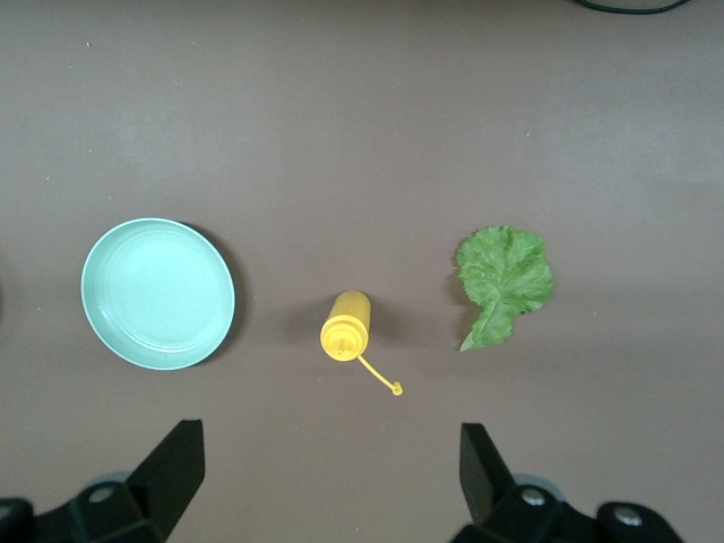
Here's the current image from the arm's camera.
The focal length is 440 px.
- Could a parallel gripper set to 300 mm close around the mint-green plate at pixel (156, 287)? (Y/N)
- Y.
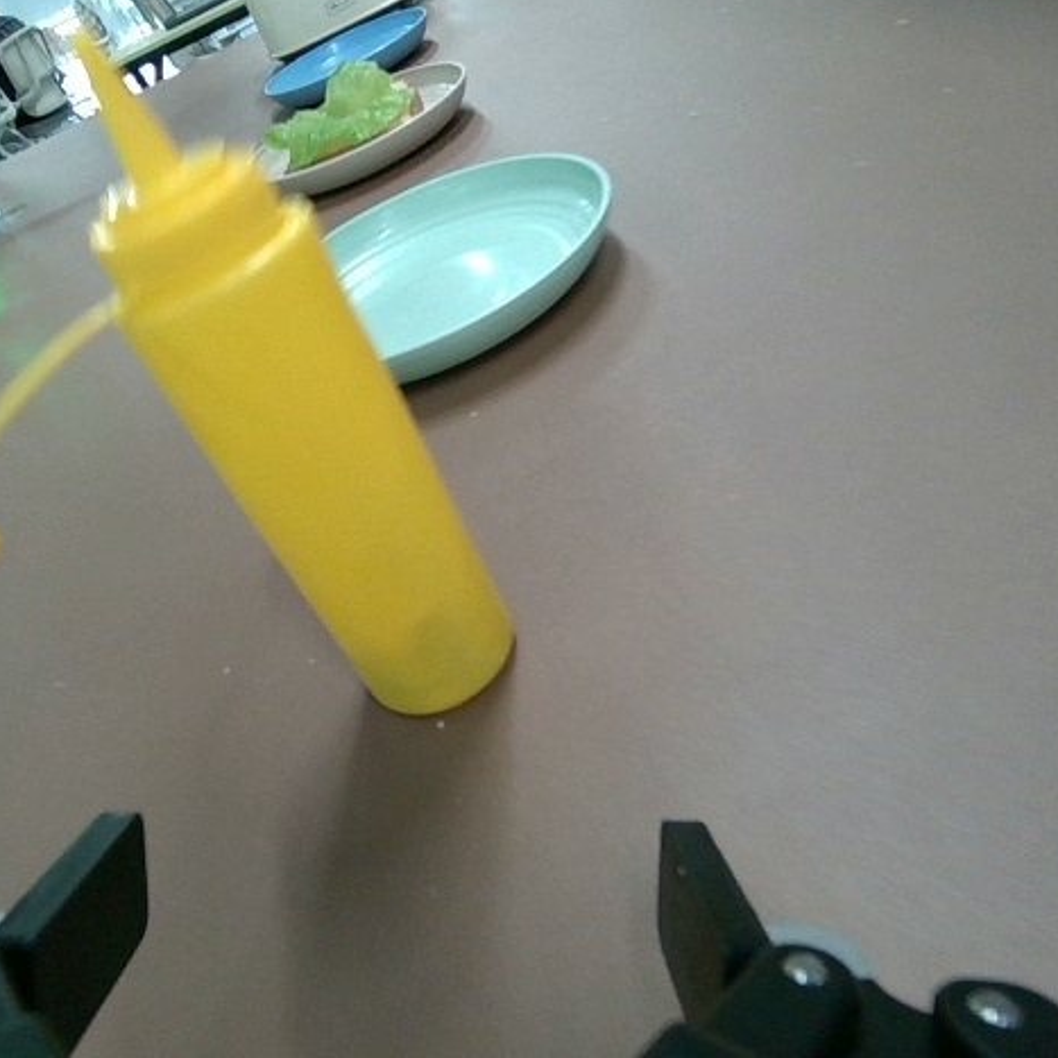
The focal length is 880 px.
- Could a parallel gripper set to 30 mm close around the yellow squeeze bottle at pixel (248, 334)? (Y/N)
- N.
